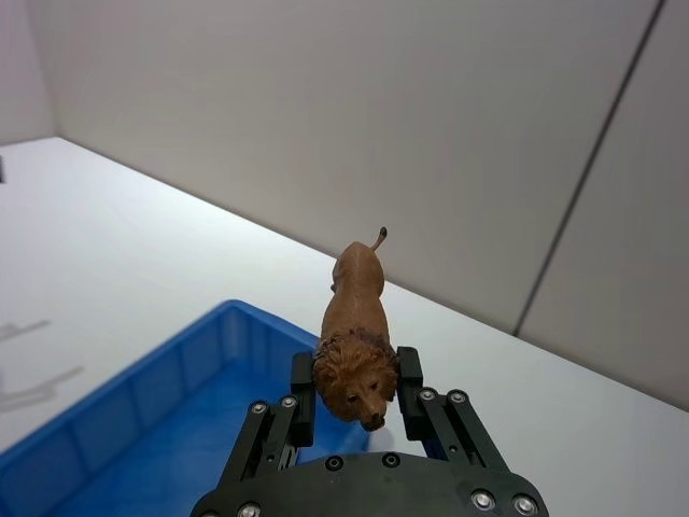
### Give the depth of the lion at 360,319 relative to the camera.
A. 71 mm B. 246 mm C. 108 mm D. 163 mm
D

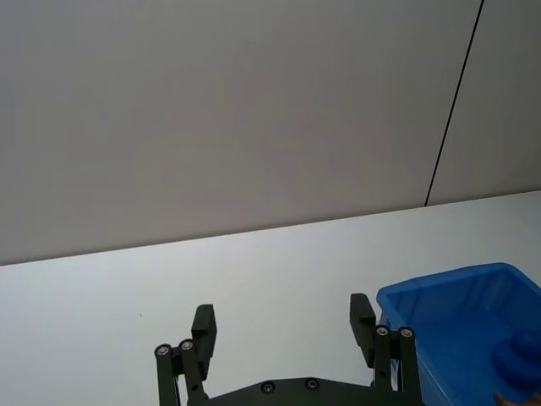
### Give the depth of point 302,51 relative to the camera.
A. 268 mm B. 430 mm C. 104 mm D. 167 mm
B

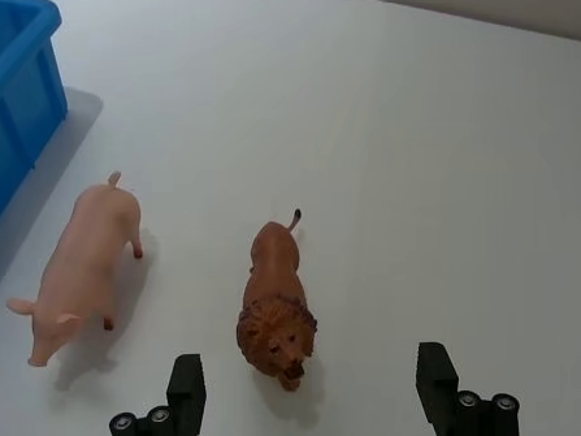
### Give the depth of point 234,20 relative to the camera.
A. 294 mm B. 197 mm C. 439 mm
C

